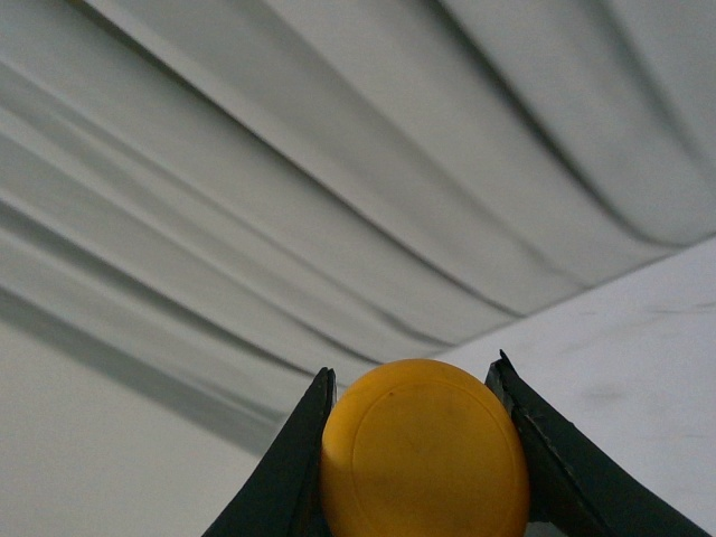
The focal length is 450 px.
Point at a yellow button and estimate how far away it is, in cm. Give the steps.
Pixel: (423, 458)
Edge pixels: (322, 448), (520, 448)
Apparent span = 520 - 322 = 198 px
Physical span ≈ 3.4 cm
Distance = focal length * physical span / apparent span = 450 * 3.4 / 198 = 7.7 cm
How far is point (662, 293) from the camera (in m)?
0.402
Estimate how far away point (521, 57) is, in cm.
28.5
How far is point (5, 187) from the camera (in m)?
0.494
